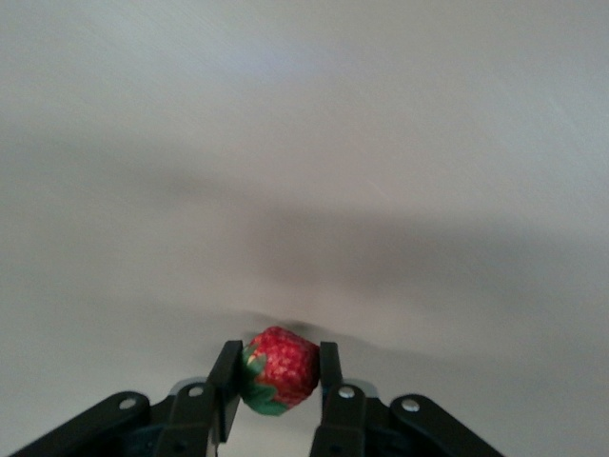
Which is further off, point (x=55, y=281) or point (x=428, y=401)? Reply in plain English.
Point (x=55, y=281), it's more distant.
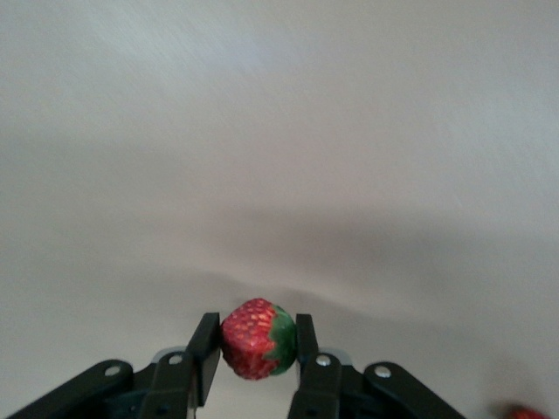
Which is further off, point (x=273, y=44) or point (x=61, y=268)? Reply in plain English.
Point (x=61, y=268), it's more distant.
